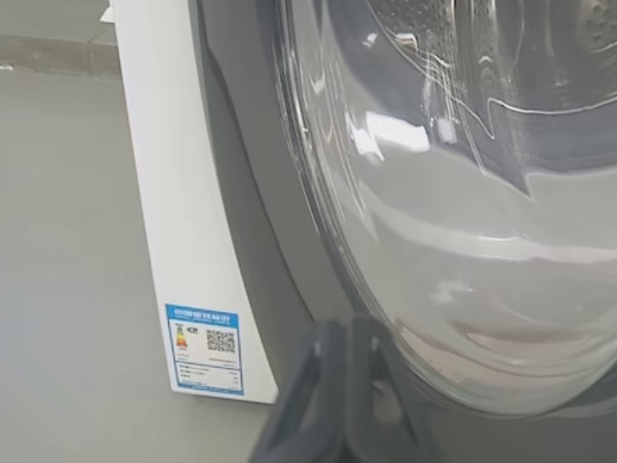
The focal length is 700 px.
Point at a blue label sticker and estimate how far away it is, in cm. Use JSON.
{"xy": [200, 328], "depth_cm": 59.4}
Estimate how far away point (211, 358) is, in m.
0.61
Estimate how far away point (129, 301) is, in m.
0.76
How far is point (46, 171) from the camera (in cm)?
96.8
